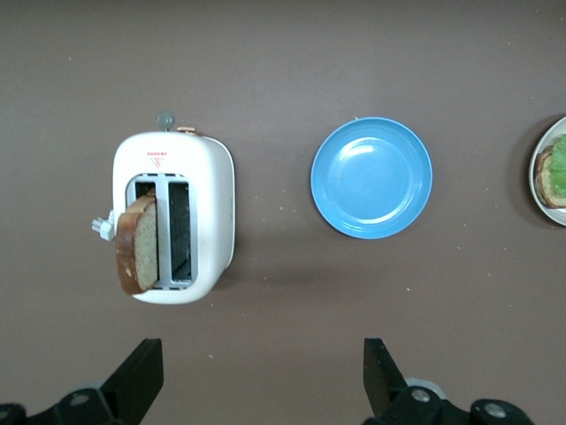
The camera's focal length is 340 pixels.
Width of the blue plate please. Report lengths in meters. Just about 0.196 m.
i need the depth for the blue plate
Report lengths in meters. It's about 0.572 m away.
The slice at <136, 230> — depth (meters)? Looks like 0.365 m.
